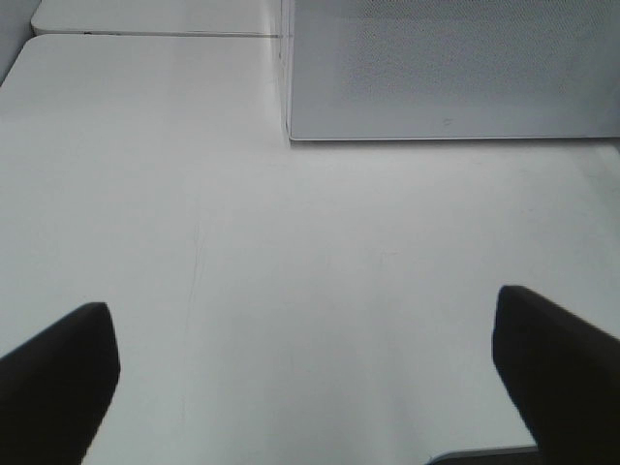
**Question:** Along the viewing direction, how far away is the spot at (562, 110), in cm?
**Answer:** Around 56.6 cm.

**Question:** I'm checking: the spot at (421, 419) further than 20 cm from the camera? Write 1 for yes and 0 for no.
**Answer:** 1

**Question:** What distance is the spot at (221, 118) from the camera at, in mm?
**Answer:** Around 606 mm.

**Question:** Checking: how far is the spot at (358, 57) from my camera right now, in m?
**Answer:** Around 0.488 m.

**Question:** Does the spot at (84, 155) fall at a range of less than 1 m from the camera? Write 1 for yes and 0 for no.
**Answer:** 1

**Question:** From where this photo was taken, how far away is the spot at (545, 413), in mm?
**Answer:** Around 101 mm.

